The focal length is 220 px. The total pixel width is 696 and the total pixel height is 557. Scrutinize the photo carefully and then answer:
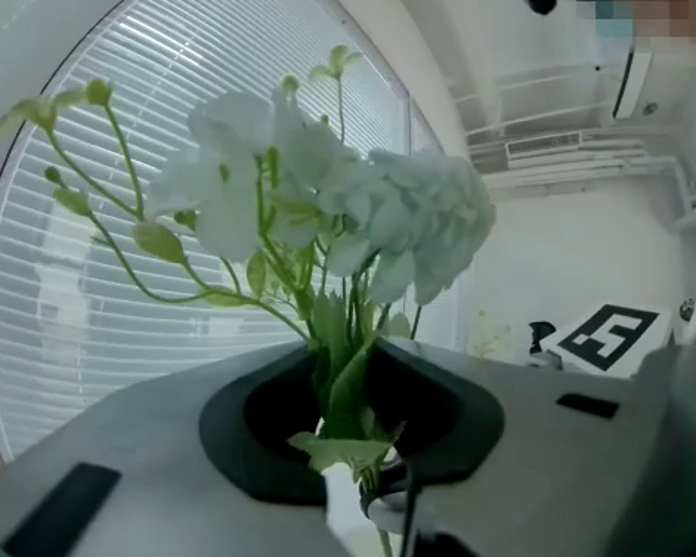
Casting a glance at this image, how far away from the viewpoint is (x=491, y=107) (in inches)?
79.51

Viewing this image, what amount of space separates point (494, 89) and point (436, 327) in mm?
2794

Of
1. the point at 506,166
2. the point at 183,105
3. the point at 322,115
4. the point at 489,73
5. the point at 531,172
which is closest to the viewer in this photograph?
the point at 183,105

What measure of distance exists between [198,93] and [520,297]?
11.671 ft

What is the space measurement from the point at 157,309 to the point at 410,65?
186.8cm

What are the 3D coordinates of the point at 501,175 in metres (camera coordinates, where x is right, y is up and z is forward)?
(2.155, 1.360, 2.492)

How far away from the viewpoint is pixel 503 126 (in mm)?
2236

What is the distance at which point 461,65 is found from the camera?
1583 mm

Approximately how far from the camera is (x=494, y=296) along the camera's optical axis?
282.6 centimetres

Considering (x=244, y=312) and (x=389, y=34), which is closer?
(x=244, y=312)

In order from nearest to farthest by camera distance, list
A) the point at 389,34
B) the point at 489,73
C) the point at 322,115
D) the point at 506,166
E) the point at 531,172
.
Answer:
1. the point at 322,115
2. the point at 389,34
3. the point at 489,73
4. the point at 531,172
5. the point at 506,166

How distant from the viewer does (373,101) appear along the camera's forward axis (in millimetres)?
768

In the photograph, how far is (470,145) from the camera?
9.013 ft

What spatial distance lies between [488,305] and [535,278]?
0.748 meters

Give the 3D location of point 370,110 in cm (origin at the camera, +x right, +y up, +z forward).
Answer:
(9.3, 69.6, 75.7)

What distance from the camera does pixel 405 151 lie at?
100.9 centimetres

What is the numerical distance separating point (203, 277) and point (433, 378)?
0.420 meters

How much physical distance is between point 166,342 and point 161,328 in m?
0.025

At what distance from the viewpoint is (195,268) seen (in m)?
0.360

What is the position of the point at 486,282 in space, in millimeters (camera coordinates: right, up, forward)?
(1985, -121, 2919)

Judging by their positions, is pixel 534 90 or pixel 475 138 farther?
pixel 475 138

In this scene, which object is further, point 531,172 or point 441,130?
point 531,172

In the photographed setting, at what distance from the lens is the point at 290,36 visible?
0.416 meters
